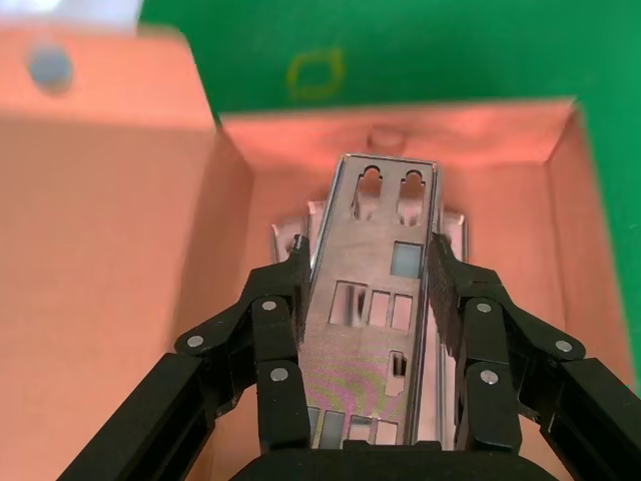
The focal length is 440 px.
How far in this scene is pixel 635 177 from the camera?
249 mm

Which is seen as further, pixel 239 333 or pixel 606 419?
pixel 239 333

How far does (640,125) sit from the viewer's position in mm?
261

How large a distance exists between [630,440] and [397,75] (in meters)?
0.282

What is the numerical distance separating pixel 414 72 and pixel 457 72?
30 mm

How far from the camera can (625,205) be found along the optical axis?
245mm

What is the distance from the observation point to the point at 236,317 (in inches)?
4.78

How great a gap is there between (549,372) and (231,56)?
0.329 m

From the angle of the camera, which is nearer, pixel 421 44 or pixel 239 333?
pixel 239 333

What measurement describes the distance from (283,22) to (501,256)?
0.249 meters

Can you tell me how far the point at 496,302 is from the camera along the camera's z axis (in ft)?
0.395

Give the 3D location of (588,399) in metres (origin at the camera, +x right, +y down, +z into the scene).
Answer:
(0.057, 0.034, 0.089)

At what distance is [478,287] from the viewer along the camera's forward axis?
0.419 feet

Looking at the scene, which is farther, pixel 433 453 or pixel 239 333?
pixel 239 333

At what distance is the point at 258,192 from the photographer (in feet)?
0.972

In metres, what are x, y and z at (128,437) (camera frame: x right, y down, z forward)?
(-0.036, 0.037, 0.084)

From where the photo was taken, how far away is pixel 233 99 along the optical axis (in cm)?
33.4

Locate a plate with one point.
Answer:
(376, 302)
